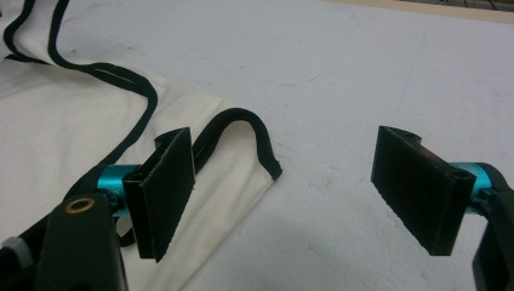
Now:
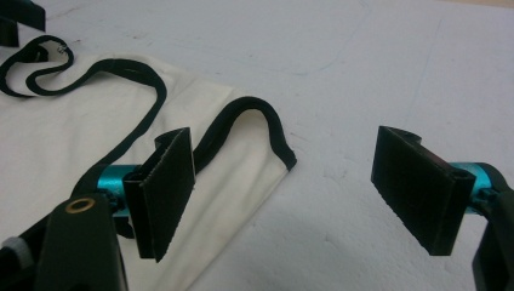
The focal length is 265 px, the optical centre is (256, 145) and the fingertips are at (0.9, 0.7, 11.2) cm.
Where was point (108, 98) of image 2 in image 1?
[101, 108]
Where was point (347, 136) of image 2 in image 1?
[332, 146]
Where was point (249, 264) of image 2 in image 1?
[233, 273]
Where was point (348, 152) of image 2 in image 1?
[333, 162]
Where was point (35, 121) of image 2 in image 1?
[29, 131]
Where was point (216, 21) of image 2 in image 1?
[209, 32]
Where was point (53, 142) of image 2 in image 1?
[46, 152]
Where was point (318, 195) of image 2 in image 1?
[302, 205]
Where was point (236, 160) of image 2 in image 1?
[223, 170]
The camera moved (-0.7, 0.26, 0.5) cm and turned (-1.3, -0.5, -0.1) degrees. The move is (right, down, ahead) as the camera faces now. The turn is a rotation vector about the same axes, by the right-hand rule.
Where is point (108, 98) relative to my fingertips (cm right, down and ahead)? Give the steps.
In image 1: (101, 108)
Lens distortion: small
Without the rotation = (101, 108) rotated by (1.3, 0.5, 0.1) degrees = (104, 102)
Parallax in x = 104 - 108 = -4 px, too small to triangulate
Depth by eye ~ 23.1 cm
Right of the camera = (x - centre x) * depth / focal length = (108 - 256) * 23.1 / 265 = -12.9 cm
Down from the camera = (y - centre y) * depth / focal length = (98 - 145) * 23.1 / 265 = -4.1 cm
From the fingertips = (right, down, depth) - fingertips = (-12.9, -4.1, 23.1) - (0.9, 0.7, 11.2) = (-13.8, -4.8, 11.9) cm
Between the fingers? no
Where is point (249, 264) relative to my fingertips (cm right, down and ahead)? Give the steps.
In image 1: (233, 273)
Lens distortion: small
Without the rotation = (233, 273) rotated by (1.3, 0.5, 0.1) degrees = (235, 266)
Parallax in x = 235 - 249 = -14 px
Pixels from centre = 235 - 256 = -21 px
Depth = (focal length * move right - pixels from centre * move ahead) / parallax = (265 * (-0.7) - (-21) * 0.5) / (-14) = (-185.5 - (-10.5)) / (-14) = -175 / (-14) = 12.5 cm
Right of the camera = (x - centre x) * depth / focal length = (249 - 256) * 12.5 / 265 = -0.3 cm
Down from the camera = (y - centre y) * depth / focal length = (264 - 145) * 12.5 / 265 = 5.6 cm
From the fingertips = (right, down, depth) - fingertips = (-0.3, 5.6, 12.5) - (0.9, 0.7, 11.2) = (-1.2, 4.9, 1.3) cm
Between the fingers? no
